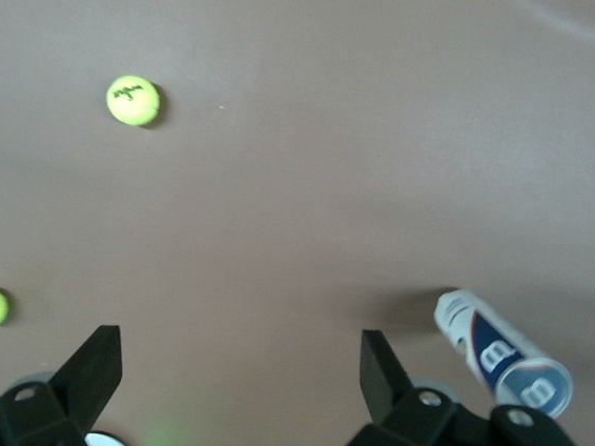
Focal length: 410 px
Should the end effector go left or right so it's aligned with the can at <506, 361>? right
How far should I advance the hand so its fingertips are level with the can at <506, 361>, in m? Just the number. 0.273
